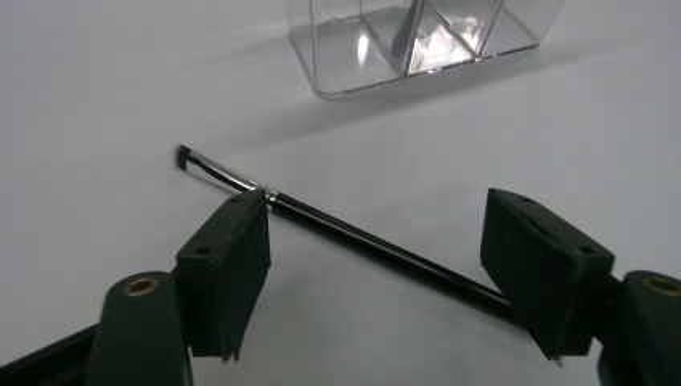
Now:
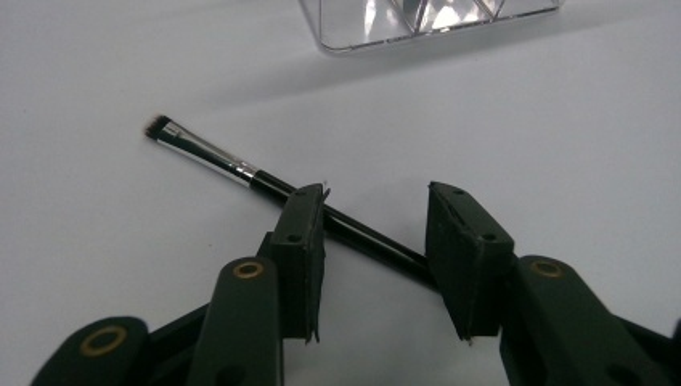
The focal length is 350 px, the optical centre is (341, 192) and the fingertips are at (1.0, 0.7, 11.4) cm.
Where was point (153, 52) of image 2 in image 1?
[165, 100]
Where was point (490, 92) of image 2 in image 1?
[478, 128]
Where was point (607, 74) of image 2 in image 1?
[588, 105]
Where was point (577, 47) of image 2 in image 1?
[557, 81]
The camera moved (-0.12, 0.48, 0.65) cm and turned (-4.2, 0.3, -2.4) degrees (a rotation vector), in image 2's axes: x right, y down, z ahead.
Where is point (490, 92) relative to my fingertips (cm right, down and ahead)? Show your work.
Same point in image 1: (478, 128)
Lens distortion: small
Without the rotation = (478, 128) rotated by (4.2, -0.3, 2.4) degrees = (481, 107)
Parallax in y = 107 - 92 = 15 px
Pixels from centre = 107 - 192 = -85 px
Depth = (focal length * move down - pixels from centre * move ahead) / parallax = (350 * 0.48 - (-85) * 0.65) / 15 = (168 - (-55.25)) / 15 = 223.25 / 15 = 14.9 cm
Right of the camera = (x - centre x) * depth / focal length = (490 - 341) * 14.9 / 350 = 6.3 cm
Down from the camera = (y - centre y) * depth / focal length = (92 - 192) * 14.9 / 350 = -4.3 cm
Offset = (right, down, depth) - fingertips = (6.3, -4.3, 14.9) - (1.0, 0.7, 11.4) = (5.3, -5.0, 3.5) cm
Would the fingertips close on that exact spot? no
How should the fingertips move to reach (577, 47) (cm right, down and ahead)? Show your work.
Same point in image 1: (557, 81)
Lens distortion: small
Without the rotation = (557, 81) rotated by (4.2, -0.3, 2.4) degrees = (565, 62)
Parallax in y = 62 - 47 = 15 px
Pixels from centre = 62 - 192 = -130 px
Depth = (focal length * move down - pixels from centre * move ahead) / parallax = (350 * 0.48 - (-130) * 0.65) / 15 = (168 - (-84.5)) / 15 = 252.5 / 15 = 16.8 cm
Right of the camera ~ 11.5 cm
Down from the camera ~ -7.1 cm
Offset = (right, down, depth) - fingertips = (11.5, -7.1, 16.8) - (1.0, 0.7, 11.4) = (10.5, -7.8, 5.4) cm
Would the fingertips close on that exact spot? no
